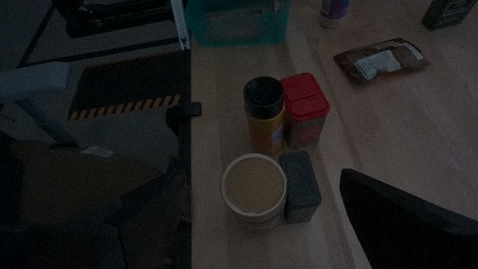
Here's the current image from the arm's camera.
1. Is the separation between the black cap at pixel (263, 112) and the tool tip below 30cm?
Yes
